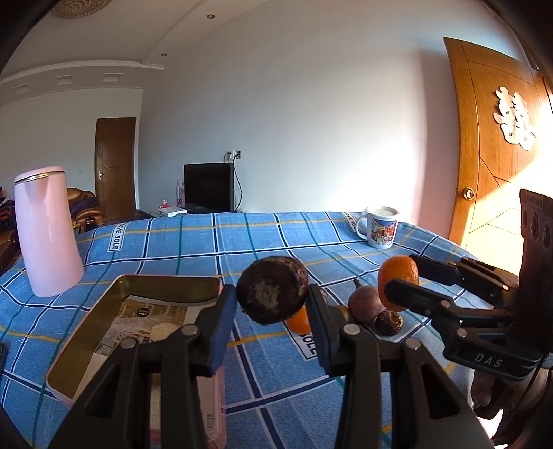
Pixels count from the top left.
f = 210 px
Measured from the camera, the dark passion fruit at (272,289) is 10.9 cm away.
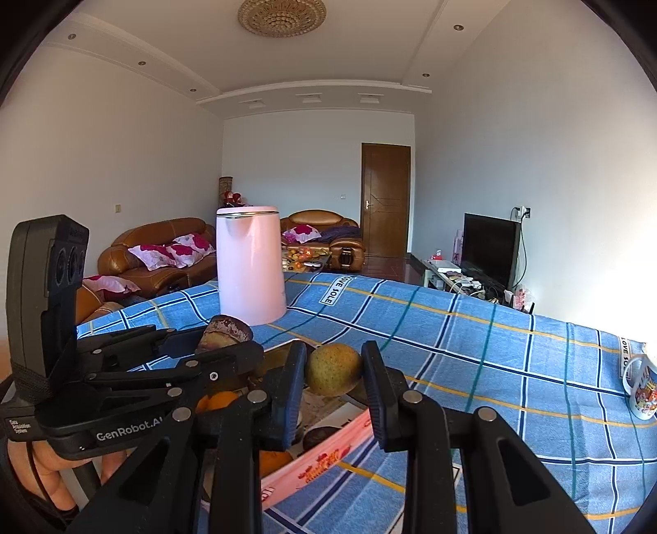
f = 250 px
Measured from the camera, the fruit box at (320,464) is 17.2 cm away.
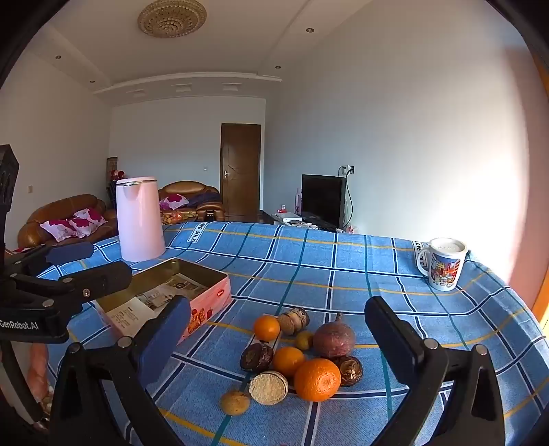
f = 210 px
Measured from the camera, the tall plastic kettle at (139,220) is 45.3 cm away.
